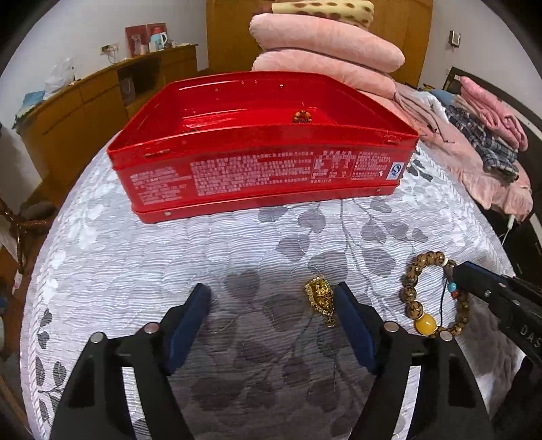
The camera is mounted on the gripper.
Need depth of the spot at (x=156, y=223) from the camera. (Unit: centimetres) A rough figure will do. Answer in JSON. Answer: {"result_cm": 15}
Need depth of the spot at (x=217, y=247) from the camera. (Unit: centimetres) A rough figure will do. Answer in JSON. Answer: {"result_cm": 14}
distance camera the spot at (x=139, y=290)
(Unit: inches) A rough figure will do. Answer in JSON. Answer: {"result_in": 4}
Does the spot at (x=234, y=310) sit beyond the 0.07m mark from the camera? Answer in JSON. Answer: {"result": true}
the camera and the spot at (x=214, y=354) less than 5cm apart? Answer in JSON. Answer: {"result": false}
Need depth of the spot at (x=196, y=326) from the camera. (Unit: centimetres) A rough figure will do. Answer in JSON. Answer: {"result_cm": 9}
